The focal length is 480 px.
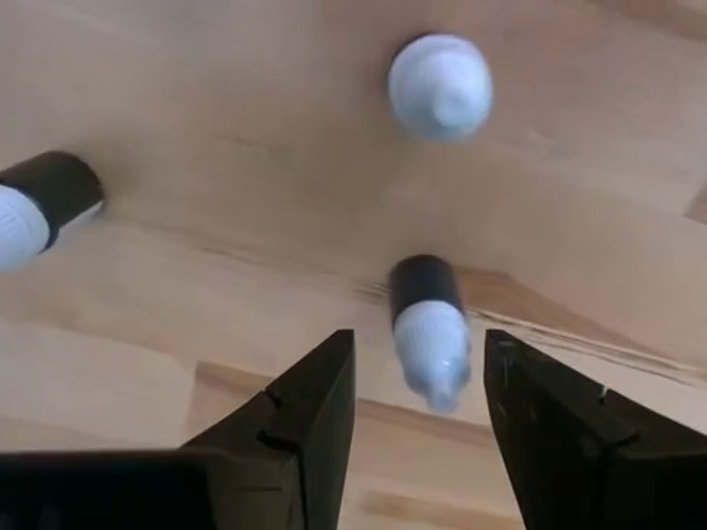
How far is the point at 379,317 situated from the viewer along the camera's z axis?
143 millimetres

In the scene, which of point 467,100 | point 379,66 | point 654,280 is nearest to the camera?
point 467,100

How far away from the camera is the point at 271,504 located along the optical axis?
0.162 feet

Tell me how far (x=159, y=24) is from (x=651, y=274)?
0.142m

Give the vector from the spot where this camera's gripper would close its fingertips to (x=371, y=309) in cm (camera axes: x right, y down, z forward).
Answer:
(-1.0, -0.6, 3.3)

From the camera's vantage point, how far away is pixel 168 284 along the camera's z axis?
5.57 inches

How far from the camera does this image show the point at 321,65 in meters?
0.111

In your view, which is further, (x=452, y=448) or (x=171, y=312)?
(x=452, y=448)

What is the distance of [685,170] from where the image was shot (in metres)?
0.117

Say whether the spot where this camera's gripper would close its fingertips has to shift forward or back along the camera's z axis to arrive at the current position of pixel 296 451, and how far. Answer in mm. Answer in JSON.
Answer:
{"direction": "back", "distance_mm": 49}

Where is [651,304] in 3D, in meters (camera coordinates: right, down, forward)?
(0.088, 0.011, 0.135)

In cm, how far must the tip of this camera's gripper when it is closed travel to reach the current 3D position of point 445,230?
3.6

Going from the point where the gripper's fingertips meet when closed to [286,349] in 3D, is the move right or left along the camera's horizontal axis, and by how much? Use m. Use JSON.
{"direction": "left", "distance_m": 0.037}

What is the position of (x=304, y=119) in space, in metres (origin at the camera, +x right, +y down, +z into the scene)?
(-0.012, -0.035, 0.117)

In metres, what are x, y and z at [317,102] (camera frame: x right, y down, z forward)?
(-0.008, -0.039, 0.115)

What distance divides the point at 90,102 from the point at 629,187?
0.136m

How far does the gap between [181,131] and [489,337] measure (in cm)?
8.9

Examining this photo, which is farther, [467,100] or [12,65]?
[12,65]

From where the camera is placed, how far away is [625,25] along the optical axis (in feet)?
0.338

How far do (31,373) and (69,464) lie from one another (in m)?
0.151

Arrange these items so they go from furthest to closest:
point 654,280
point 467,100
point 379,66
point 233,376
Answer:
point 233,376 → point 654,280 → point 379,66 → point 467,100

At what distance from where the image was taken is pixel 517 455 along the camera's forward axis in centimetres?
8.4

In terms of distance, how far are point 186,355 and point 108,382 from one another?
30 mm

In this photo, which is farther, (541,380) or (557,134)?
(557,134)

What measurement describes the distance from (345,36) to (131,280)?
9.0 cm

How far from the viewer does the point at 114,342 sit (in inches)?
6.00

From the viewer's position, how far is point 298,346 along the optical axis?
0.149 metres
